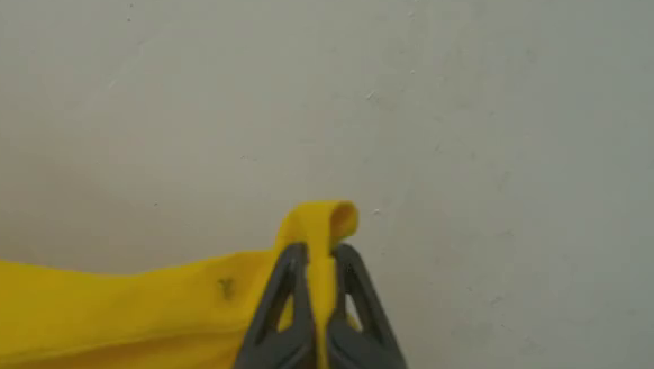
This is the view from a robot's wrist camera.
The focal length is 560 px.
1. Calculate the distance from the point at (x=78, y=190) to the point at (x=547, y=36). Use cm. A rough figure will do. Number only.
23
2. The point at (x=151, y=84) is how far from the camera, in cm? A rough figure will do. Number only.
24
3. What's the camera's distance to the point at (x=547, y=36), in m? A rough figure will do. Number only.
0.24
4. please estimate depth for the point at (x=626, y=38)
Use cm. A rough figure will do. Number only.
24
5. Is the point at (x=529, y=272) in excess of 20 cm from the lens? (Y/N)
Y
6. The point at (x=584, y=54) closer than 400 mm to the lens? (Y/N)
Y
